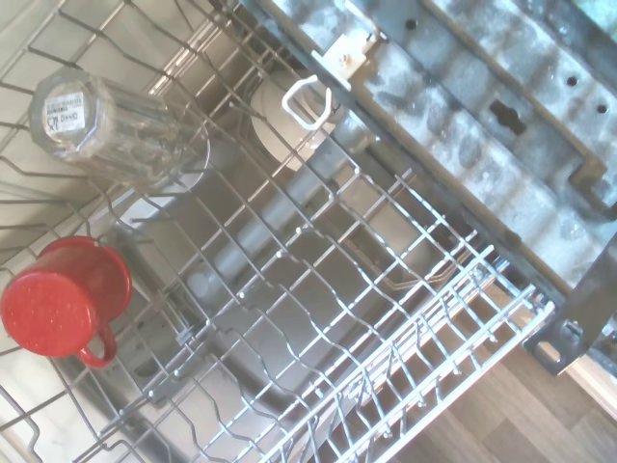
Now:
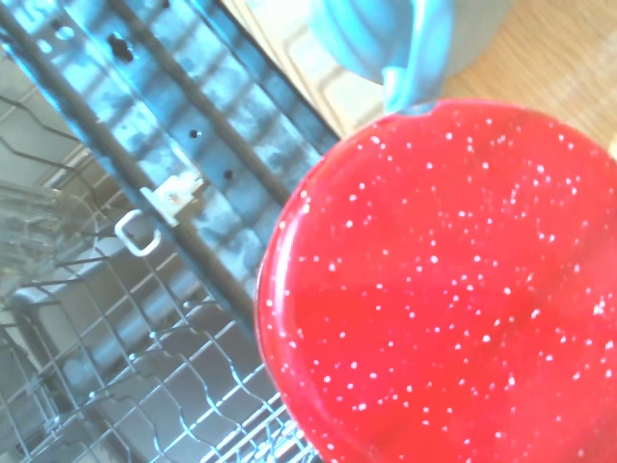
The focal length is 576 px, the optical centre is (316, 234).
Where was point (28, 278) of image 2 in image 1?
[142, 192]
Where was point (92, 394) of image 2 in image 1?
[220, 305]
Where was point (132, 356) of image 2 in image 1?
[258, 265]
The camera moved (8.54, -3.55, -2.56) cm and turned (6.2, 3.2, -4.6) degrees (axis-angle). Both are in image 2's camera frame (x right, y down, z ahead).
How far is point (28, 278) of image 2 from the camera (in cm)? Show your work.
Same point in image 1: (142, 192)
Lens distortion: small
Without the rotation = (142, 192) rotated by (-6.2, -3.2, 4.6) degrees = (108, 239)
Disparity in x = 108 − 28 = 80 px
Pixels from centre = 108 − 316 = -208 px
Depth = (focal length × move right − pixels from centre × move ahead) ÷ disparity = (576 × 8.54 − (-208) × (-2.56)) ÷ 80 = (4919.04 − 532.48) ÷ 80 = 4386.56 ÷ 80 = 54.8 cm
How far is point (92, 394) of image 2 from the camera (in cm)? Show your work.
Same point in image 1: (220, 305)
Lens distortion: small
Without the rotation = (220, 305) rotated by (-6.2, -3.2, 4.6) degrees = (176, 361)
Disparity in x = 176 − 92 = 84 px
Pixels from centre = 176 − 316 = -140 px
Depth = (focal length × move right − pixels from centre × move ahead) ÷ disparity = (576 × 8.54 − (-140) × (-2.56)) ÷ 84 = (4919.04 − 358.4) ÷ 84 = 4560.64 ÷ 84 = 54.3 cm
